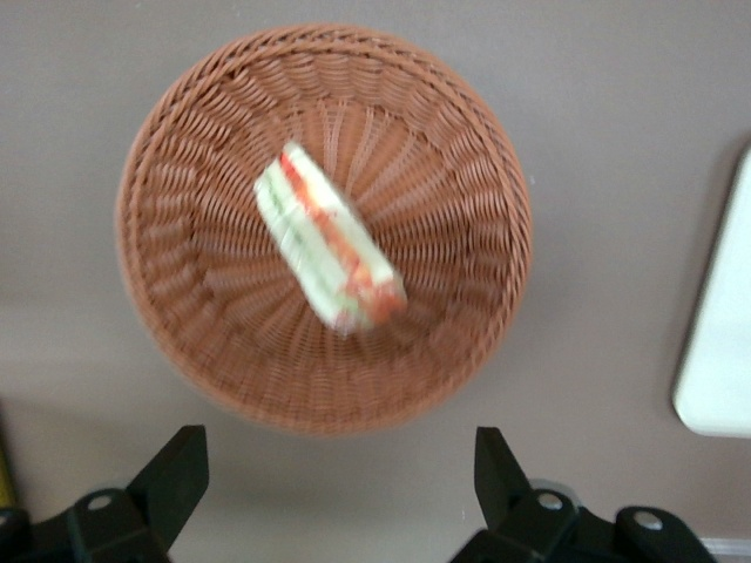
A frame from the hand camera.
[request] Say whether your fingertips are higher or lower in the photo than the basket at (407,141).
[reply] lower
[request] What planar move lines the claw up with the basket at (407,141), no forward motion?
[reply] 35 millimetres to the right, 131 millimetres up
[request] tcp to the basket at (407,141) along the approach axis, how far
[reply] 201 millimetres
